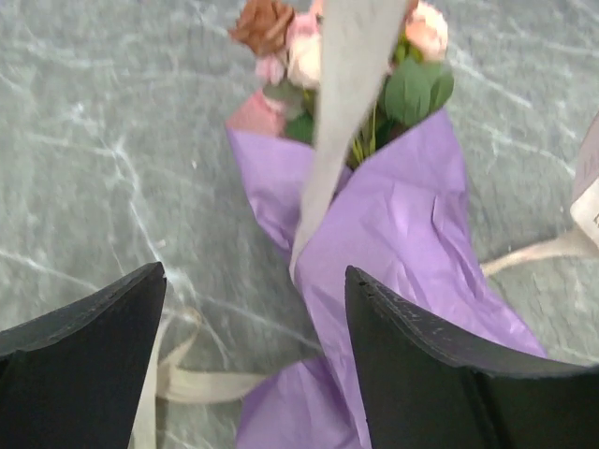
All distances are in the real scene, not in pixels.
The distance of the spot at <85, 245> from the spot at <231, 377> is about 16.5 cm.
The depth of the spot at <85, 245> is 32.6 cm.
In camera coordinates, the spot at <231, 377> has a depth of 28.4 cm.
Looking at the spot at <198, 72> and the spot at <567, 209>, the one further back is the spot at <198, 72>.
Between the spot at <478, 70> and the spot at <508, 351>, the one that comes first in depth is the spot at <508, 351>.
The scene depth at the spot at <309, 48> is 29.4 cm.
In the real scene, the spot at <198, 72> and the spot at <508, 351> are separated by 39.0 cm, point to point.
